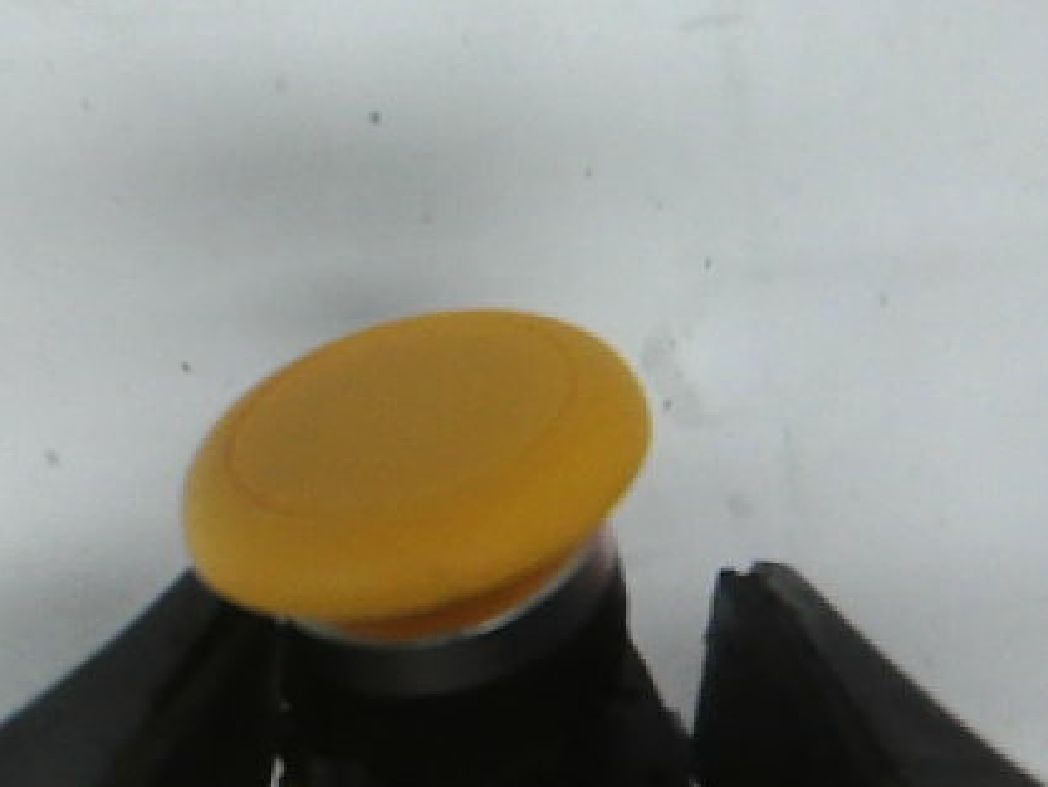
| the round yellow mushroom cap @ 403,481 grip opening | 4 cm |
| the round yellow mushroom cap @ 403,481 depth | 10 cm |
